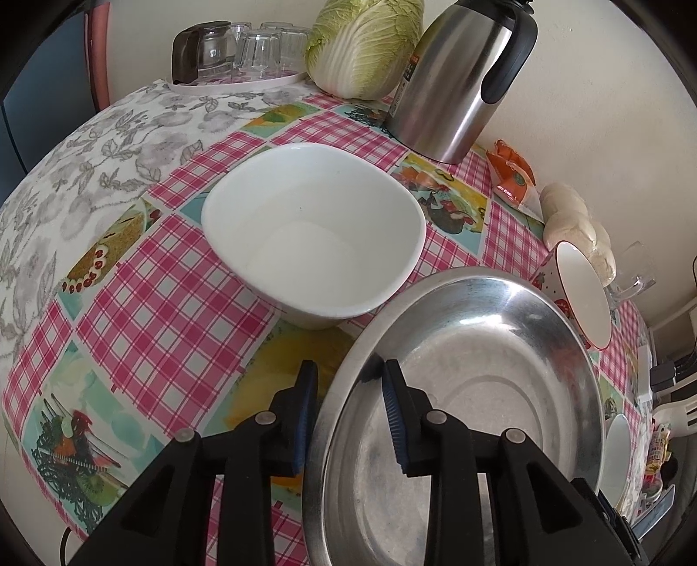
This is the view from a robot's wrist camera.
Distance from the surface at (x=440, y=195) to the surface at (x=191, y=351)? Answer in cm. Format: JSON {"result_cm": 26.9}
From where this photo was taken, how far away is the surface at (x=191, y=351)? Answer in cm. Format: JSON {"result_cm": 13.9}
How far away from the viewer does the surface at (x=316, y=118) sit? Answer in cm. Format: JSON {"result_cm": 27.5}
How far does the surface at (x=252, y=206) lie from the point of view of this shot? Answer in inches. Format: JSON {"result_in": 5.9}
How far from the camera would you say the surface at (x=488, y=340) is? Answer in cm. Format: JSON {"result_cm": 15.5}
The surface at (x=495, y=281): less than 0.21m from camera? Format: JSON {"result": true}
